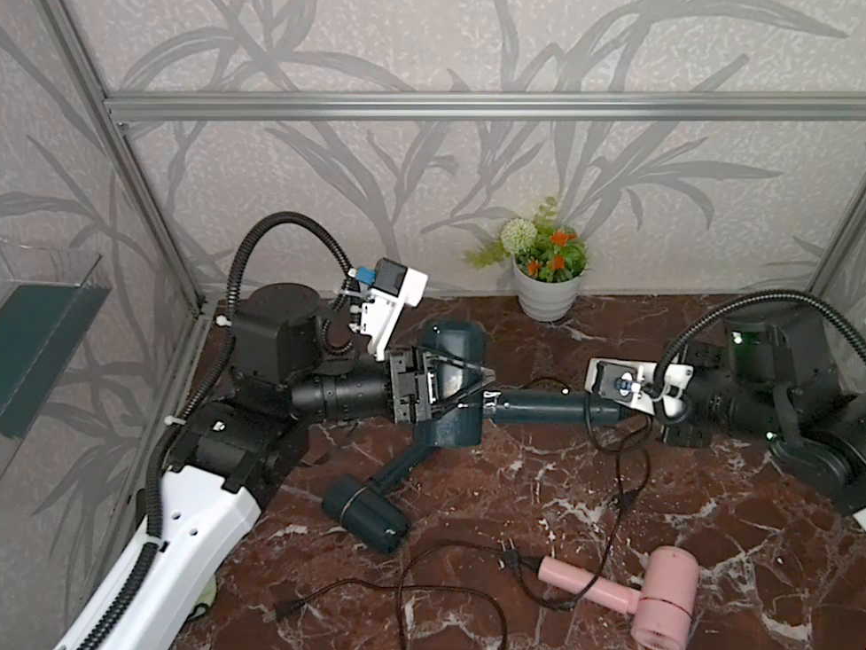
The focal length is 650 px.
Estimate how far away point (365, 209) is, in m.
1.126
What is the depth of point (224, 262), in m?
1.205
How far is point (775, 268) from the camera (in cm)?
122.6
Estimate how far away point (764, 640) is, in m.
0.842
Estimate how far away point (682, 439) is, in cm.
60.9
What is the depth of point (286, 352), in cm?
51.7
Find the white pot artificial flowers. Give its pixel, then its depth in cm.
(549, 261), 107.7 cm
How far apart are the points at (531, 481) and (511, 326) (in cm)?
31.2
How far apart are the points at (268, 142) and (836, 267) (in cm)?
101.0
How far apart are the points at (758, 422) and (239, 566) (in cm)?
71.5
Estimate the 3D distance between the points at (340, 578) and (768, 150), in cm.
92.5
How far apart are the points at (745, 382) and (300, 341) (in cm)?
35.4
